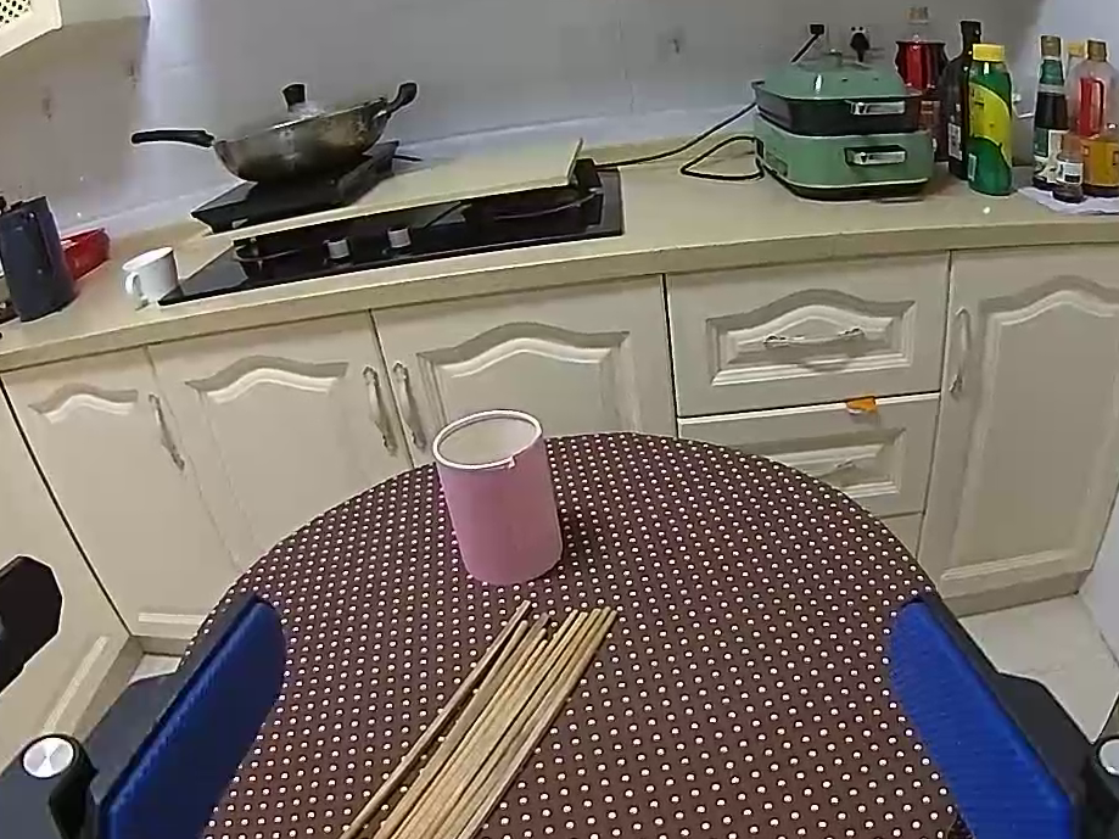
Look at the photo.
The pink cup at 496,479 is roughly 3.0 inches across.
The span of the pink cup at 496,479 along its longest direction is 5.2 inches.
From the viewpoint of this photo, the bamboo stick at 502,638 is 19.5 inches away.
